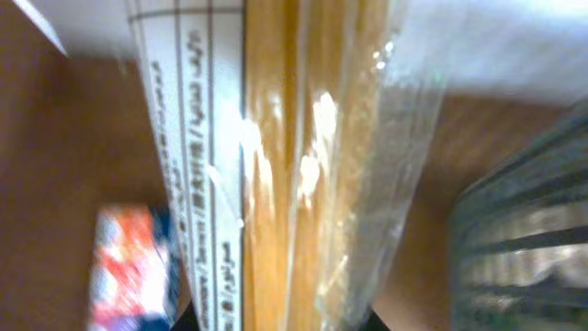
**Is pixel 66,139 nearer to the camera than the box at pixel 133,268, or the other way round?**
The box at pixel 133,268.

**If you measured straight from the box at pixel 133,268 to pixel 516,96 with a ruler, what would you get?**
Roughly 52.4 cm.

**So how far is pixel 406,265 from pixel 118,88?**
Roughly 45.1 cm.

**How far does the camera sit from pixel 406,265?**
Roughly 35.7 cm.

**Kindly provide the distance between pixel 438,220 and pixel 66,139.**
Roughly 49.8 cm.

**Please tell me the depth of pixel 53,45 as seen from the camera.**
Roughly 43.7 cm.

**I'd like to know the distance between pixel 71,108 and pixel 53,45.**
Roughly 11.3 cm.

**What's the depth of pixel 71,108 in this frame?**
Roughly 40.8 cm.

